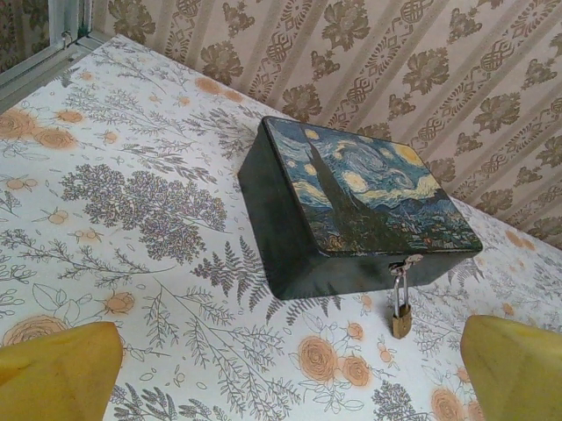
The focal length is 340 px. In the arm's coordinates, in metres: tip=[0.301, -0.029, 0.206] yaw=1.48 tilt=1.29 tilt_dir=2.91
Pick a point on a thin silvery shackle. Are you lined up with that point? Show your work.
Thin silvery shackle: at (406, 293)
Going straight down, the gripper lands: below the image
Offset right in the image ≈ 0.211 m
Offset up in the image ≈ 0.157 m
Image right, in the arm's axes = (cos(yaw), sin(yaw)) = (cos(1.48), sin(1.48)) = (0.091, 0.996)
Image up, in the arm's axes = (-sin(yaw), cos(yaw)) = (-0.996, 0.091)
Move = offset right × image right + offset up × image up = 0.211 × (0.091, 0.996) + 0.157 × (-0.996, 0.091) = (-0.137, 0.224) m
New position = tip + move = (0.301, -0.029) + (-0.137, 0.224) = (0.164, 0.195) m
Distance to move = √((-0.137)² + 0.224²) = 0.263 m
Lined up (within 0.02 m)? 0.263 ≥ 0.02, so no
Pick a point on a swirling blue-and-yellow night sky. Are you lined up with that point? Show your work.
Swirling blue-and-yellow night sky: at (370, 164)
Going straight down, the gripper lands: below the image
Offset right in the image ≈ 0.152 m
Offset up in the image ≈ 0.282 m
Image right, in the arm's axes = (cos(yaw), sin(yaw)) = (cos(1.48), sin(1.48)) = (0.091, 0.996)
Image up, in the arm's axes = (-sin(yaw), cos(yaw)) = (-0.996, 0.091)
Move = offset right × image right + offset up × image up = 0.152 × (0.091, 0.996) + 0.282 × (-0.996, 0.091) = (-0.267, 0.177) m
New position = tip + move = (0.301, -0.029) + (-0.267, 0.177) = (0.034, 0.148) m
Distance to move = √((-0.267)² + 0.177²) = 0.320 m
Lined up (within 0.02 m)? 0.320 ≥ 0.02, so no
